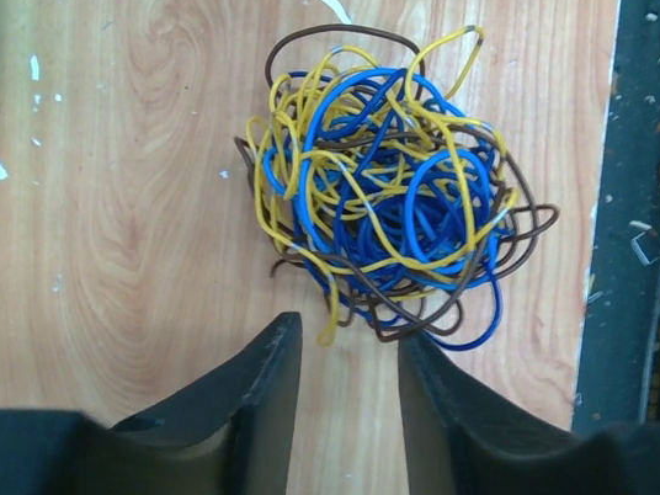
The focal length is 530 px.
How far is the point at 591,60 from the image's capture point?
7.60 inches

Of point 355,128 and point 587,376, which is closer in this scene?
point 355,128

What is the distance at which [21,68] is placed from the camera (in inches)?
7.84

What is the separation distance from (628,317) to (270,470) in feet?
0.58

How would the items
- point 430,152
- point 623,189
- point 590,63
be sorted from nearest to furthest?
1. point 430,152
2. point 590,63
3. point 623,189

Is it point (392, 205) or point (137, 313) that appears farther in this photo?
point (137, 313)

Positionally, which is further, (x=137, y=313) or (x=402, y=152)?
(x=137, y=313)

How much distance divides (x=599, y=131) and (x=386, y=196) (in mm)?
101

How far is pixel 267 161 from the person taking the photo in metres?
0.16

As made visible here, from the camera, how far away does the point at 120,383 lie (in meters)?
0.20

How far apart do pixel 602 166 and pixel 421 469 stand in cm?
16.8

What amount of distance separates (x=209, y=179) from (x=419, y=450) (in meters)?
0.13

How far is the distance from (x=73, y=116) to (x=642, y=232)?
0.23m

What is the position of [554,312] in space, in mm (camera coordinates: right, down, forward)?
(85, 24, 196)

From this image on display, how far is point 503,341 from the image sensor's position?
0.20 m

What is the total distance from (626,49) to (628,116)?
26 millimetres

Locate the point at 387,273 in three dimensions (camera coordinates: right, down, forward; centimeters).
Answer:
(1.6, 0.8, 15.1)

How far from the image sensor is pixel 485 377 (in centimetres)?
19.8

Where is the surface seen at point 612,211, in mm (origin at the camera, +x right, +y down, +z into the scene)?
(117, -15, 214)

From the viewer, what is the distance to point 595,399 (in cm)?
21.5

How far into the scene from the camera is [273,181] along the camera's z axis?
6.12 inches

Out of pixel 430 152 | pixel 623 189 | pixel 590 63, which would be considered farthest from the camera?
pixel 623 189

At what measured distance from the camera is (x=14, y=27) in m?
0.20
